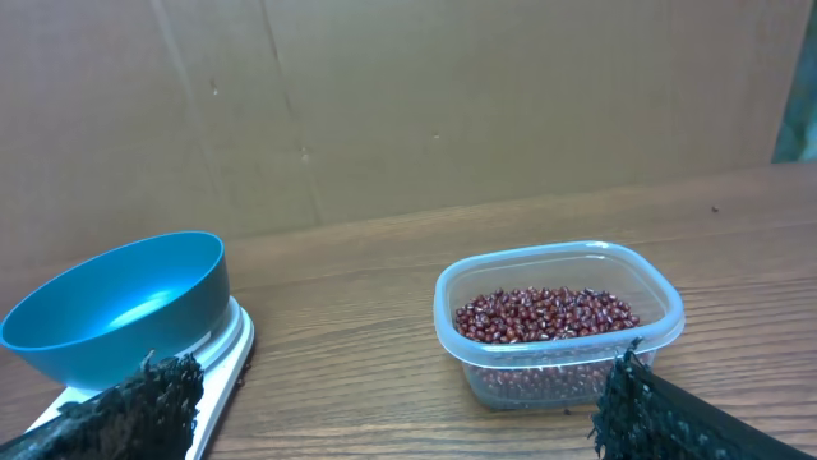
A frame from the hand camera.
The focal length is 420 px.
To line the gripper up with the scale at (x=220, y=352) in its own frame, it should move 15.9cm to the left and 17.1cm down.
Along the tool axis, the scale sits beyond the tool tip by 20.3cm.
